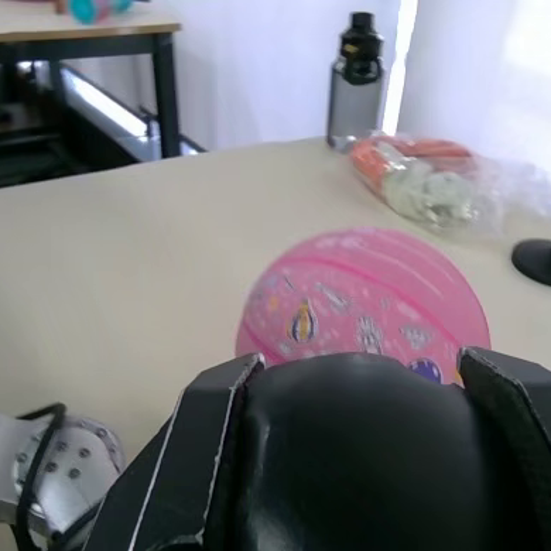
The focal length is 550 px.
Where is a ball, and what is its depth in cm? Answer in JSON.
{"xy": [356, 295], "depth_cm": 31.7}
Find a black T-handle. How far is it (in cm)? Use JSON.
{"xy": [351, 510], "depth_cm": 6.3}
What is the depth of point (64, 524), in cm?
26.9
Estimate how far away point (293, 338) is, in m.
0.32
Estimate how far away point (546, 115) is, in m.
0.81
